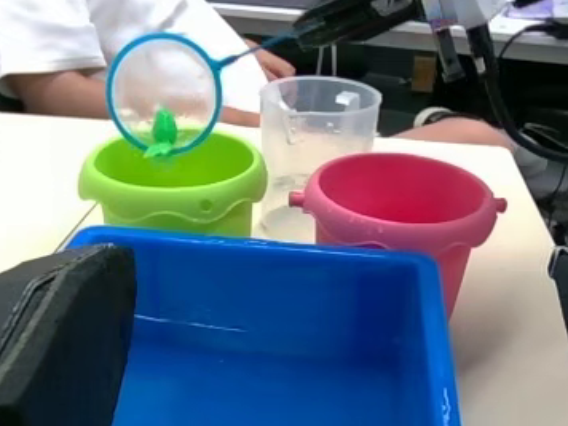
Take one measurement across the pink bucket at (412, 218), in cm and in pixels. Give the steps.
Actual span ≈ 10.1 cm
Edge pixels: (320, 168), (470, 250)
Span in pixels = √((470 − 320)² + (250 − 168)²) = 171 px
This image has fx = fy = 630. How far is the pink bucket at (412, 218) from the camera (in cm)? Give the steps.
Distance = focal length × actual span / span in pixels = 630 × 10.1 / 171 = 37.2 cm
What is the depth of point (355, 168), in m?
0.373
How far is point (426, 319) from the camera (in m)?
0.270
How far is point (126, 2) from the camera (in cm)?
89.9
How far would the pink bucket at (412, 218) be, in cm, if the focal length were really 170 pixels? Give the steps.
Distance = focal length × actual span / span in pixels = 170 × 10.1 / 171 = 10.0 cm
